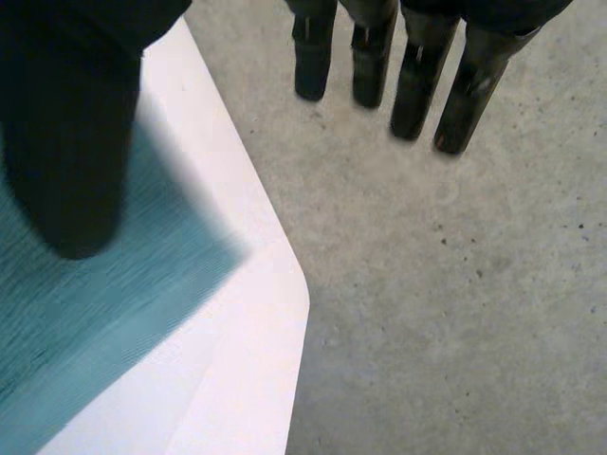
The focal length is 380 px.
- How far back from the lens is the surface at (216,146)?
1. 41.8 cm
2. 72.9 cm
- 1
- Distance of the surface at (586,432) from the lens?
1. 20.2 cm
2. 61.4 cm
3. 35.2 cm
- 2
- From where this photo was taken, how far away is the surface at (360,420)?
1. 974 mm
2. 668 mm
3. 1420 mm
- 2
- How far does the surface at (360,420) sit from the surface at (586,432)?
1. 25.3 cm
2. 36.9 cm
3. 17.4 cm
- 2
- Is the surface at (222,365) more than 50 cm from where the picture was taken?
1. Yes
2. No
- 2
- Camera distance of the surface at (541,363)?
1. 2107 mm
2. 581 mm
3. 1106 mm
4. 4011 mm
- 2
